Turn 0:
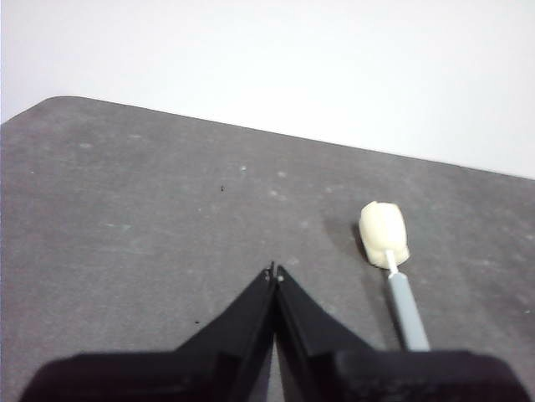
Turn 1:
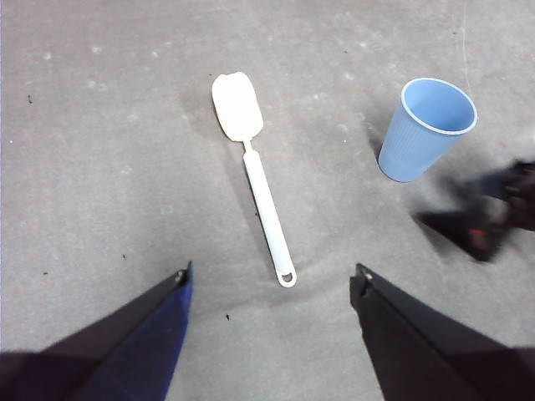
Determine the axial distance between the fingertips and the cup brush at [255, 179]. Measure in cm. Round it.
30
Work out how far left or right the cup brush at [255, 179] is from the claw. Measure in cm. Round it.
left by 2
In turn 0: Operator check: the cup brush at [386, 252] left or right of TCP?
right
